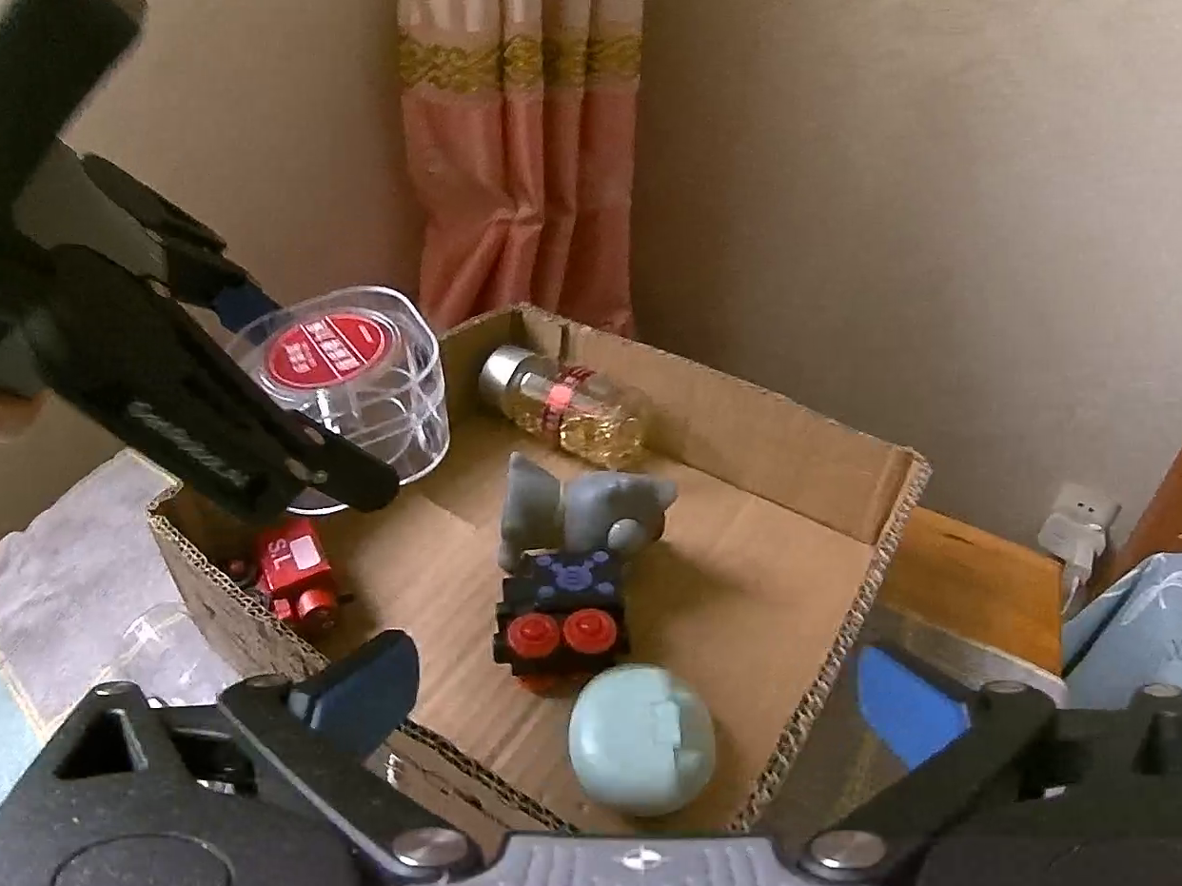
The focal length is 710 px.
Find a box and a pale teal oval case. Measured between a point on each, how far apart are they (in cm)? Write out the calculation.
Box: at (761, 444), depth ≈ 37.0 cm
Pale teal oval case: at (644, 744), depth ≈ 22.9 cm
Offset across the image ≈ 12.5 cm
Depth offset = 37.0 - 22.9 = 14.1 cm
Distance = √(offset across the image² + depth offset²) = √(12.5² + 14.1²) = 18.8 cm
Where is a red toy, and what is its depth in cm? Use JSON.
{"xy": [300, 573], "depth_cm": 26.9}
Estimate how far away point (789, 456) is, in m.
0.365
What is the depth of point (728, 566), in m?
0.344
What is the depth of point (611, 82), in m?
0.651
